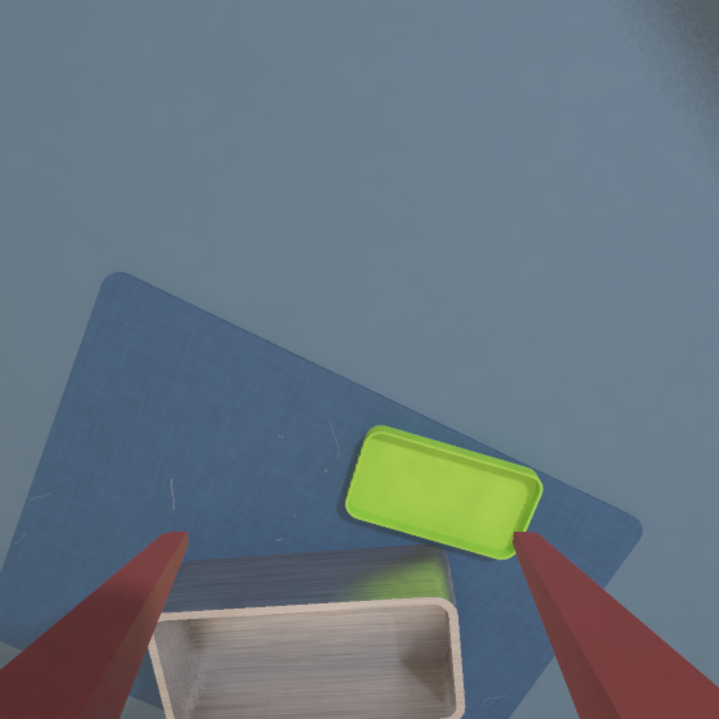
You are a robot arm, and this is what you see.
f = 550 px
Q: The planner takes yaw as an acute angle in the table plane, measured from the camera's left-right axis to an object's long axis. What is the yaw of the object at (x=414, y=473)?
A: 16 degrees
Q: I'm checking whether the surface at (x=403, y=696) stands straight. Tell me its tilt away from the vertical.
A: 0 degrees
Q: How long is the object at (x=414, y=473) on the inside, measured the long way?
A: 11.5 cm
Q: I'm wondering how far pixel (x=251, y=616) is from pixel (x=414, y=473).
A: 16.1 cm
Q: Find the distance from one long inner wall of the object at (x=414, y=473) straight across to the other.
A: 6.1 cm
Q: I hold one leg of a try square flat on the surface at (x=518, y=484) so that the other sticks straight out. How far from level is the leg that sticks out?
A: 90 degrees
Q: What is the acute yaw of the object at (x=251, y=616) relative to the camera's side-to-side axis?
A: 6 degrees
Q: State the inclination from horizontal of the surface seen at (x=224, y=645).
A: 0 degrees
